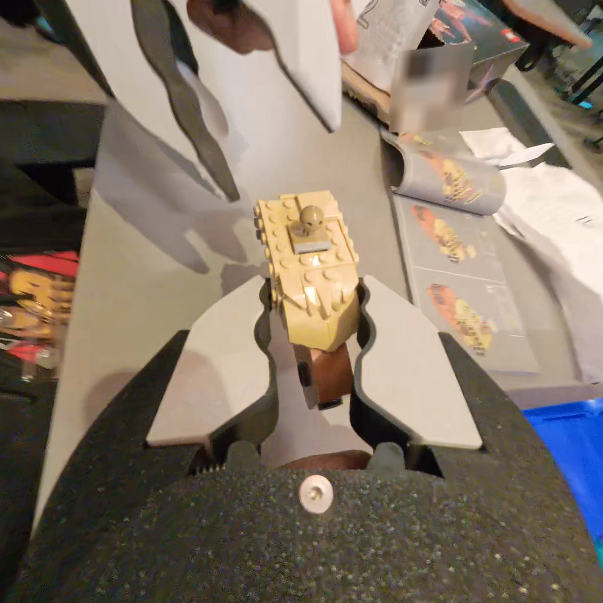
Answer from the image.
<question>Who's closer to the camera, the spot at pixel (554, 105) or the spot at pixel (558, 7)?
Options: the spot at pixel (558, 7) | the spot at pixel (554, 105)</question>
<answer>the spot at pixel (558, 7)</answer>
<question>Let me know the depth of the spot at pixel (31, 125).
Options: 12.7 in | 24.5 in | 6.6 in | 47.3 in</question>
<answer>12.7 in</answer>
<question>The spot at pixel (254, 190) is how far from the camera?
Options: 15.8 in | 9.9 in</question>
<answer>9.9 in</answer>
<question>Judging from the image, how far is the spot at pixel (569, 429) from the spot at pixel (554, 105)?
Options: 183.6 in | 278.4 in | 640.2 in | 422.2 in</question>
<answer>183.6 in</answer>
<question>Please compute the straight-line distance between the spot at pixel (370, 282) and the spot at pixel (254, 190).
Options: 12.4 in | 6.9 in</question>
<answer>6.9 in</answer>
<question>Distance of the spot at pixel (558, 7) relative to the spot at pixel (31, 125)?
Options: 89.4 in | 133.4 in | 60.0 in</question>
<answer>133.4 in</answer>
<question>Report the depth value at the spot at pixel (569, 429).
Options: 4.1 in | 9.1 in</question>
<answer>9.1 in</answer>
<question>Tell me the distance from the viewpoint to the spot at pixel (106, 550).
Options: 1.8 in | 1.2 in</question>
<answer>1.8 in</answer>
